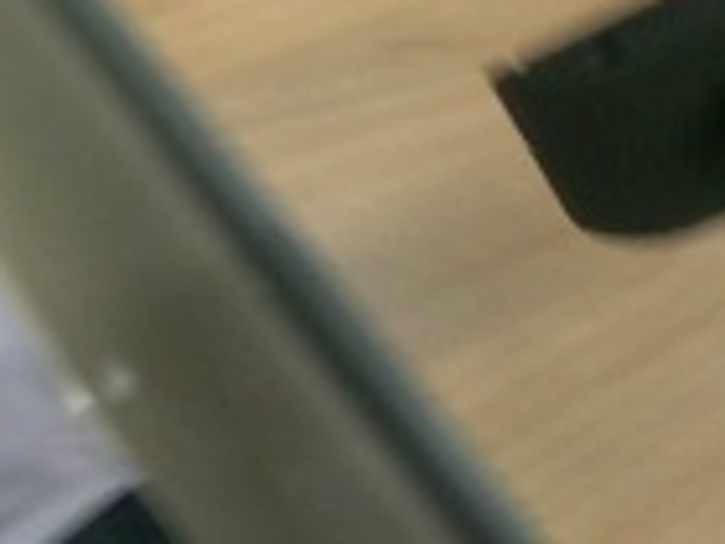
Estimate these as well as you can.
- Range to the spot at pixel (38, 437)? No need to be exact. Tell me briefly.
- It's about 165 millimetres away.
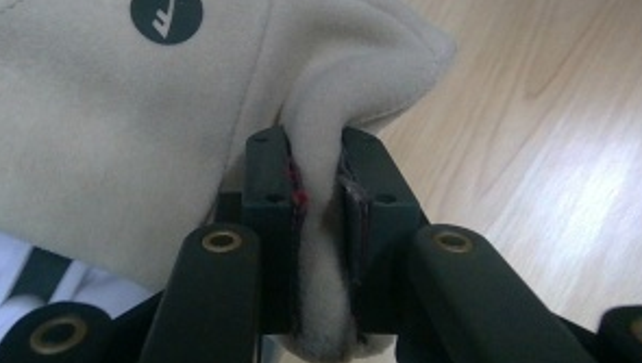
- Range to the spot at pixel (257, 151)? No need to be exact. Tell me briefly.
- It's about 100 millimetres away.
